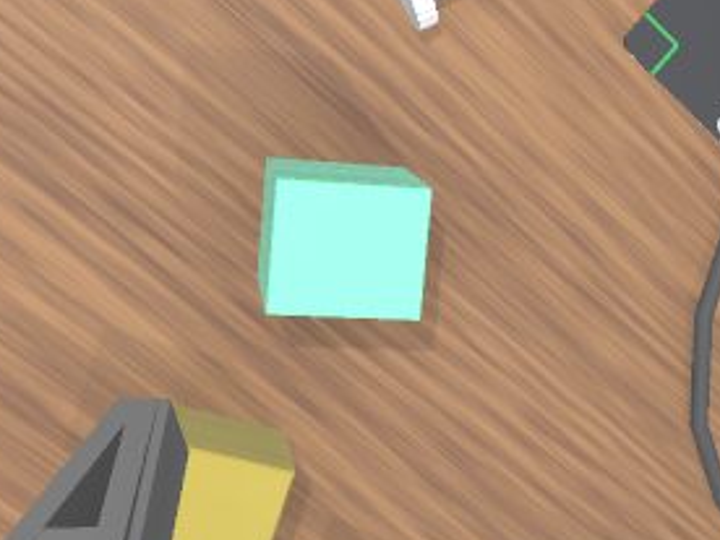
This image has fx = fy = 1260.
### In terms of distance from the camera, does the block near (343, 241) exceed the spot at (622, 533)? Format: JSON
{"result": false}

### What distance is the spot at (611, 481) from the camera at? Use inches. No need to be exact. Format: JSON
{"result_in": 15}

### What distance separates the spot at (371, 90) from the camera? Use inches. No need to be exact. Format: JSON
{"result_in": 14}

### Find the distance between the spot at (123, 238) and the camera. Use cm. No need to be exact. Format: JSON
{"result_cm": 35}

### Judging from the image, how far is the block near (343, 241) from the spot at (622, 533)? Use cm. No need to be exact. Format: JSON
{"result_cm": 14}

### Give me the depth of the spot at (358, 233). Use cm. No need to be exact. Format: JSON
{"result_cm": 31}

